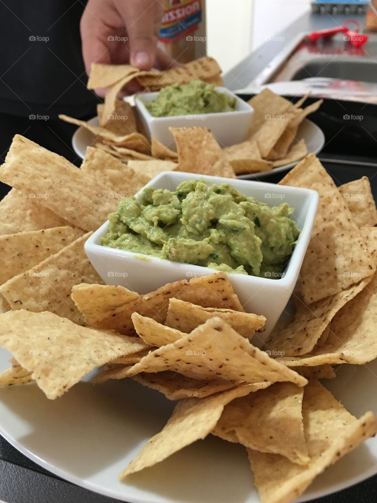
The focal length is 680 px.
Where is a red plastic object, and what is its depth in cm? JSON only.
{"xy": [342, 29], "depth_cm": 111.7}
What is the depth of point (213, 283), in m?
0.358
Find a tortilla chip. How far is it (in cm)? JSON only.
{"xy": [213, 358], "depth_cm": 33.6}
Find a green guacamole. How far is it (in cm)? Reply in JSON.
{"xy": [206, 228], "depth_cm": 38.1}
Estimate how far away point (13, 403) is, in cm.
34.6
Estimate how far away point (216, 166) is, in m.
0.483
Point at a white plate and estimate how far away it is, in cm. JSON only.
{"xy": [303, 131], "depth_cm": 60.5}
